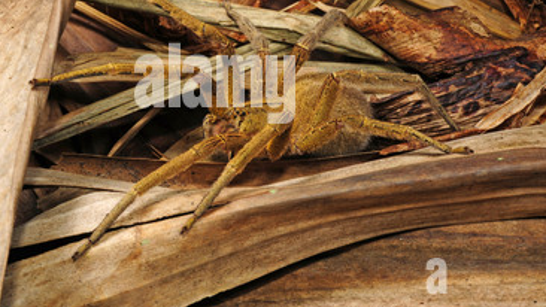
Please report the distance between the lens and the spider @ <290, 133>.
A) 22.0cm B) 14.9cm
A)
